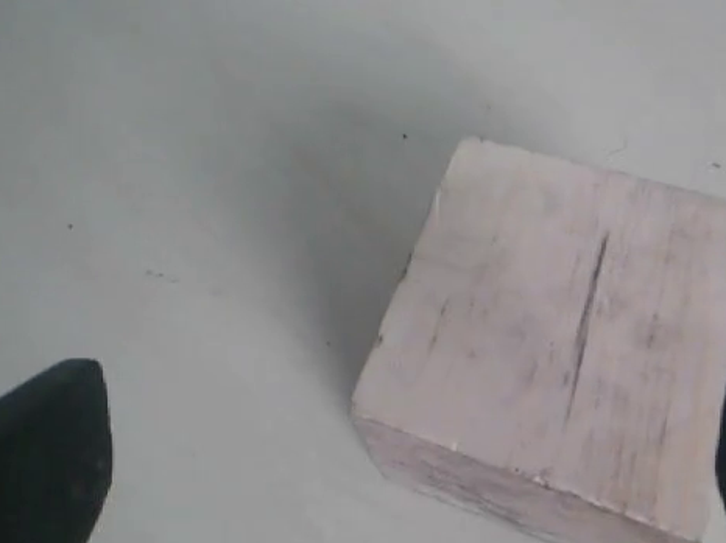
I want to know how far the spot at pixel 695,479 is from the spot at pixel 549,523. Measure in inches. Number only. 2.0
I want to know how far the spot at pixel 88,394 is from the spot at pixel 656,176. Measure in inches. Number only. 8.4
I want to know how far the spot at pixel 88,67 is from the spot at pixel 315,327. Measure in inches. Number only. 5.9
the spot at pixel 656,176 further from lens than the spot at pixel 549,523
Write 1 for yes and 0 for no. 1
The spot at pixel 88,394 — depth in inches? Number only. 4.6
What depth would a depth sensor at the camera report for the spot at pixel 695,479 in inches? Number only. 5.9
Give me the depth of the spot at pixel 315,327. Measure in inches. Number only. 10.3
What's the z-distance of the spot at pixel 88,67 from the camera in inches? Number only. 12.4
